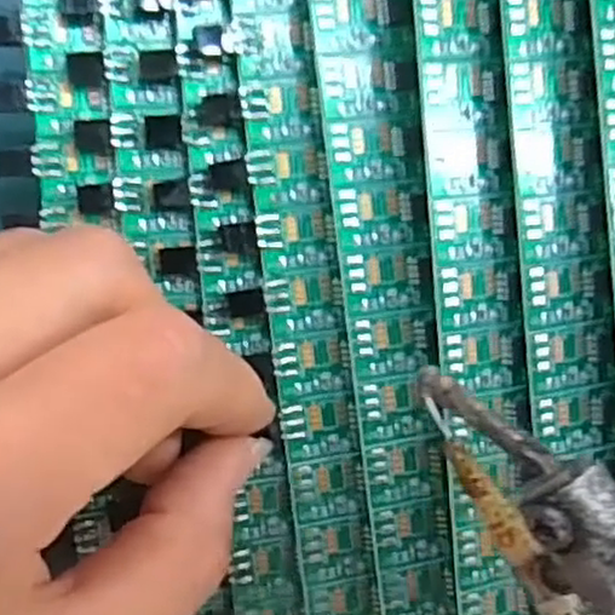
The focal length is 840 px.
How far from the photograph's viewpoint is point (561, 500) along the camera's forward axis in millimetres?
122

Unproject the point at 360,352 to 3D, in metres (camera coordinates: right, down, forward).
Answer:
(0.009, 0.009, 0.158)

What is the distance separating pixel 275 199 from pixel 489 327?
4.6 cm

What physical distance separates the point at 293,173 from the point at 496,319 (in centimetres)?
4.6

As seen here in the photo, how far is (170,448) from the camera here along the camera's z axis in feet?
0.479

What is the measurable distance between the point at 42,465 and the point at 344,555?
0.085 m

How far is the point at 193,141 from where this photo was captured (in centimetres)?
15.6

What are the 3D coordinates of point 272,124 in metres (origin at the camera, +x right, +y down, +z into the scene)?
(-0.007, -0.034, 0.157)

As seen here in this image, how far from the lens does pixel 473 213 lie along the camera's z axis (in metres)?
0.157

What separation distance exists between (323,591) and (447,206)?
0.251 ft

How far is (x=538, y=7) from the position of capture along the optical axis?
0.509 ft

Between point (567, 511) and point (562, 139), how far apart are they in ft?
0.231

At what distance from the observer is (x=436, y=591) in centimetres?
16.4

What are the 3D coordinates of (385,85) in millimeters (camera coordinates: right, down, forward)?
(14, -41, 158)

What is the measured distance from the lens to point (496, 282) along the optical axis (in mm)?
160

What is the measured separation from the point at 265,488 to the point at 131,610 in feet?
0.149

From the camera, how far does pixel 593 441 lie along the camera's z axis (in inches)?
6.50

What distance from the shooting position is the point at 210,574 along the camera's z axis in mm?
135
